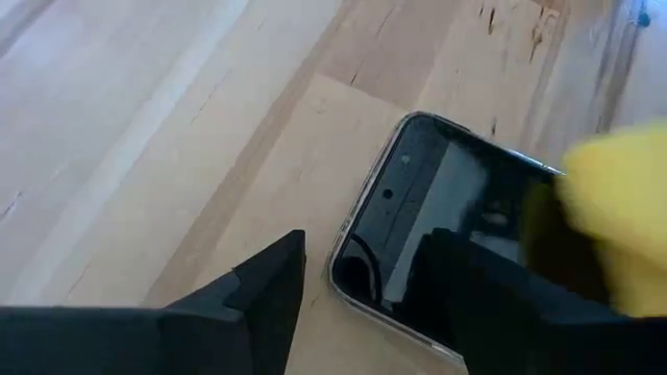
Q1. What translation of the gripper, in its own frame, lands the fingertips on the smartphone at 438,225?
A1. 2.2 cm right, 0.9 cm up and 0.1 cm forward to get there.

